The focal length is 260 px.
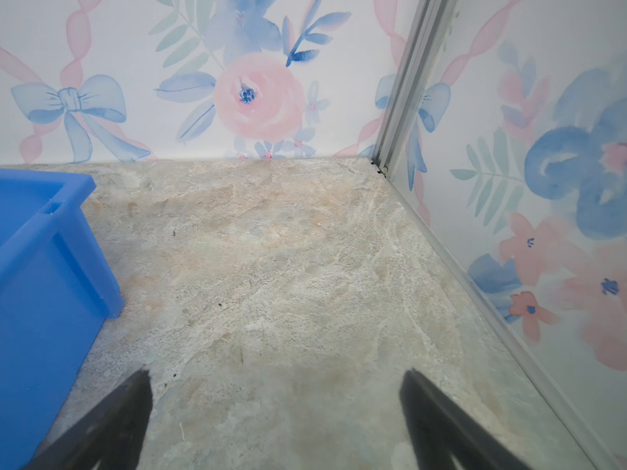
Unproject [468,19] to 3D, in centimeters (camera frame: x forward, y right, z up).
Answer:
(35.7, 19.1, 25.3)

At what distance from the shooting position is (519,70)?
1.009 feet

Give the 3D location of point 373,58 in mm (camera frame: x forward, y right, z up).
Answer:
(422, 89, 257)

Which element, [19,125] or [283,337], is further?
[19,125]

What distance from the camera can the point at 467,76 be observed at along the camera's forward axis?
365 mm

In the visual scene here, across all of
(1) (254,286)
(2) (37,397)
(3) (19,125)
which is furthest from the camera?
(3) (19,125)

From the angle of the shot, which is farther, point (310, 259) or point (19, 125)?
point (19, 125)

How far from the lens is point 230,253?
0.283 metres

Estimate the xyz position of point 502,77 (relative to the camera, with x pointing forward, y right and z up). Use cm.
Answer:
(32.4, 20.8, 16.5)

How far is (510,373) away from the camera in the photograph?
0.245 metres

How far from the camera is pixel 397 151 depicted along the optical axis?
0.500 m

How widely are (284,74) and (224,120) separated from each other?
11.5 centimetres

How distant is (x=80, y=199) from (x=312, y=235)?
8.86 inches

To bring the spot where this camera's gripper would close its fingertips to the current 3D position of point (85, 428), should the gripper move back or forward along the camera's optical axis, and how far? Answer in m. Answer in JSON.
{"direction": "back", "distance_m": 0.033}

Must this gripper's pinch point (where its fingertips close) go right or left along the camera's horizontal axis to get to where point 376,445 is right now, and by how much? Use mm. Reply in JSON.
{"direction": "right", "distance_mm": 56}

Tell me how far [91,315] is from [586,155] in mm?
435

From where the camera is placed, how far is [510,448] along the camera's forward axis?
20.6 cm

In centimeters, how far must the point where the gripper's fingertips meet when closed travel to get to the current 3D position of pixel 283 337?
14.1

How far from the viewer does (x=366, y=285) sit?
28.4cm

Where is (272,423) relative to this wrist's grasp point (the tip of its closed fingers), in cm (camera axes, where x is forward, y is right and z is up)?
(9.1, -1.6, -7.5)

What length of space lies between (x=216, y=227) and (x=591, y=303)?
0.369m

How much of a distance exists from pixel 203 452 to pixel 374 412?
12.3 cm

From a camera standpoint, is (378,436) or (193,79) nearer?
(378,436)

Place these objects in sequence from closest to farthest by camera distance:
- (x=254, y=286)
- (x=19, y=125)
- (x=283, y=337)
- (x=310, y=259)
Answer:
(x=283, y=337)
(x=254, y=286)
(x=310, y=259)
(x=19, y=125)

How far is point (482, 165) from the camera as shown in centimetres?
35.4

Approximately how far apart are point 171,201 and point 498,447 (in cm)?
35.7

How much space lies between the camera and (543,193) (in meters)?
0.295
